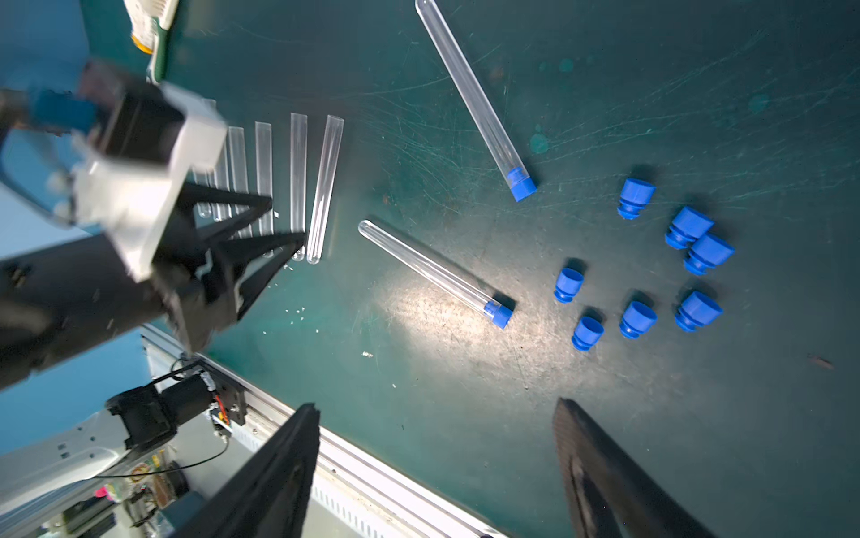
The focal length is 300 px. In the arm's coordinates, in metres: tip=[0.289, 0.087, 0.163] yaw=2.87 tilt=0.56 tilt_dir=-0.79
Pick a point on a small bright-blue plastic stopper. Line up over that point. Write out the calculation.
Small bright-blue plastic stopper: pixel (569, 283)
Where the gripper would land: (530, 286)
Gap right in the image ≈ 0.027 m
Gap up in the image ≈ 0.011 m
Image right, in the arm's axes = (cos(yaw), sin(yaw)) = (cos(2.87), sin(2.87)) = (-0.963, 0.268)
Image up, in the arm's axes = (-sin(yaw), cos(yaw)) = (-0.268, -0.963)
Move = gap right × image right + gap up × image up = 0.027 × (-0.963, 0.268) + 0.011 × (-0.268, -0.963) = (-0.029, -0.003) m
New position = tip + move = (0.289, 0.087) + (-0.029, -0.003) = (0.260, 0.084) m
Distance to move = √((-0.029)² + (-0.003)²) = 0.029 m
Lined up to begin with (within 0.02 m)? 0.029 ≥ 0.02, so no
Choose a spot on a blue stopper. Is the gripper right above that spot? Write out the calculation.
Blue stopper: pixel (691, 223)
Where the gripper would land: (530, 286)
Gap right in the image ≈ 0.086 m
Gap up in the image ≈ 0.051 m
Image right, in the arm's axes = (cos(yaw), sin(yaw)) = (cos(2.87), sin(2.87)) = (-0.963, 0.268)
Image up, in the arm's axes = (-sin(yaw), cos(yaw)) = (-0.268, -0.963)
Move = gap right × image right + gap up × image up = 0.086 × (-0.963, 0.268) + 0.051 × (-0.268, -0.963) = (-0.096, -0.026) m
New position = tip + move = (0.289, 0.087) + (-0.096, -0.026) = (0.193, 0.061) m
Distance to move = √((-0.096)² + (-0.026)²) = 0.099 m
Lined up (within 0.02 m)? 0.099 ≥ 0.02, so no
